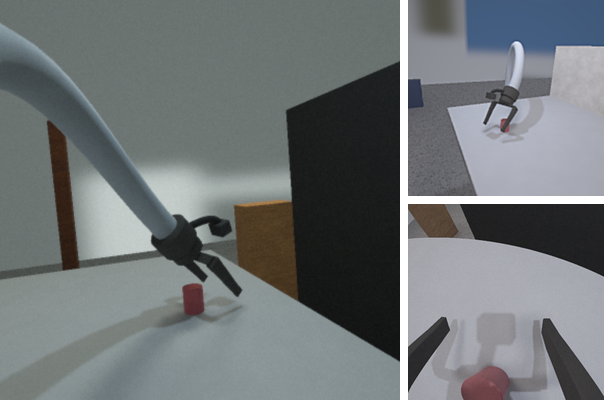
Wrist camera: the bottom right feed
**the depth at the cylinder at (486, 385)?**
7.6 cm

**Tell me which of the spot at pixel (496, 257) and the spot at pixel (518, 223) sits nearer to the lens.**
the spot at pixel (496, 257)

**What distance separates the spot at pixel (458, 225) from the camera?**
152.9 cm

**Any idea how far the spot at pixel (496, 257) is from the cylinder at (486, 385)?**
16.1 cm

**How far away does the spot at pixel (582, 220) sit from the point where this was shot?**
29.7 cm

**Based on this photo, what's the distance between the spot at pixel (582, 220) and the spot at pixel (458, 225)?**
187.5 cm

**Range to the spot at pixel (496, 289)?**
15.2 cm

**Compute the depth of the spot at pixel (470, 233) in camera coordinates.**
138.0 cm

